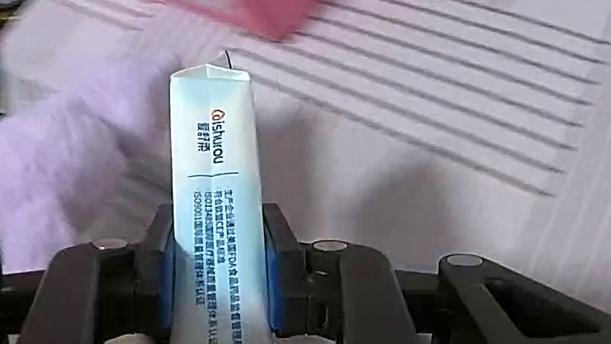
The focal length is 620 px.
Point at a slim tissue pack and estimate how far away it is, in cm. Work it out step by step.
Location: (216, 213)
Endpoints: (172, 222), (263, 222)
Span in pixels = 263 - 172 = 91 px
Actual span ~ 2.0 cm
Depth = focal length * actual span / span in pixels = 620 * 2.0 / 91 = 13.6 cm
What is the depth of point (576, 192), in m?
0.193
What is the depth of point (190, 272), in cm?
12.3
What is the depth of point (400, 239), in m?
0.219
